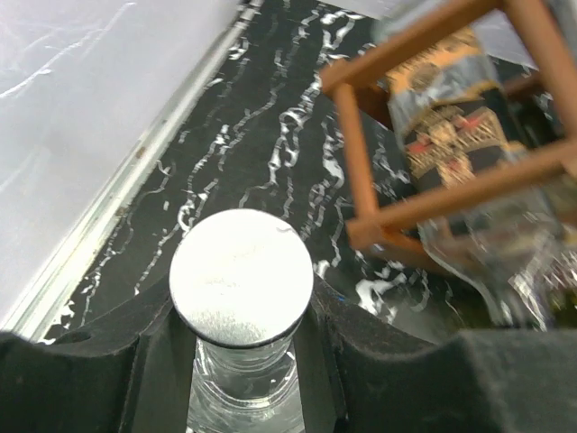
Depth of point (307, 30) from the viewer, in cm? About 50 cm
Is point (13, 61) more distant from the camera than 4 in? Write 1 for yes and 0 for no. 1
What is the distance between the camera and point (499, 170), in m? About 0.19 m
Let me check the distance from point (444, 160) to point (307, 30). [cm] About 34 cm
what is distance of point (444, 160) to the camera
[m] About 0.24 m
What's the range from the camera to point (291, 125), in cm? About 44 cm
